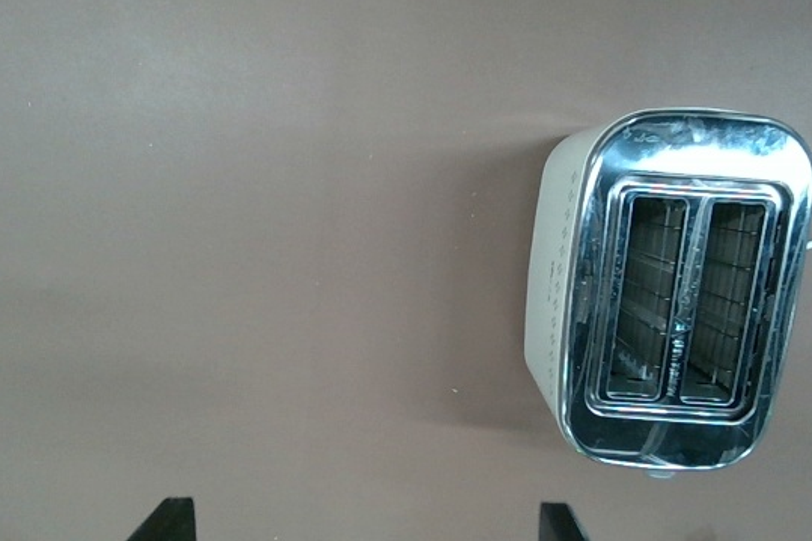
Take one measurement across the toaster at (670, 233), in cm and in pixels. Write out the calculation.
Real size ≈ 24.5 cm
Endpoints: (637, 466), (688, 108)
Size in pixels = √((688 - 637)² + (466 - 108)²) = 362 px
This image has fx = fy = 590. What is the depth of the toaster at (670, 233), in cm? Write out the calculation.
Depth = focal length × real size / size in pixels = 590 × 24.5 / 362 = 39.9 cm
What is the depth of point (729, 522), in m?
0.615
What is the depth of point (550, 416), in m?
0.598
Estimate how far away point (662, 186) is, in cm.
37.6
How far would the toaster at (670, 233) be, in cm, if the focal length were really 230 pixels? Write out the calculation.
Depth = focal length × real size / size in pixels = 230 × 24.5 / 362 = 15.6 cm
